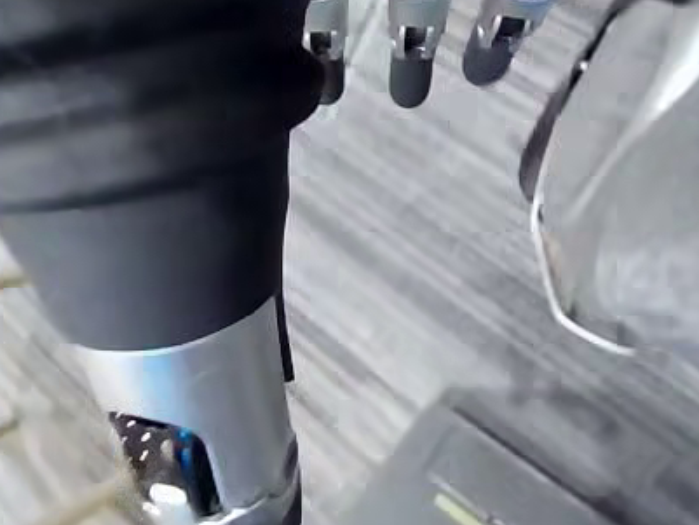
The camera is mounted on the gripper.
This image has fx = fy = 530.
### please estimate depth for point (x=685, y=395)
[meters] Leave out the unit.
0.498

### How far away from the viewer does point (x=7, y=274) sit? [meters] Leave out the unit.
0.868

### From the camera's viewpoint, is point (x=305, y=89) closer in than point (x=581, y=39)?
yes

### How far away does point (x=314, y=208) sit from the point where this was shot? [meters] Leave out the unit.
0.613

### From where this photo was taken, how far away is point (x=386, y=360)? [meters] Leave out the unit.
0.615

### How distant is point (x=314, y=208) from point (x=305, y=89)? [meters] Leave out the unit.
0.554

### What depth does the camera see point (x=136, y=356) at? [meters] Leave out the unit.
0.065

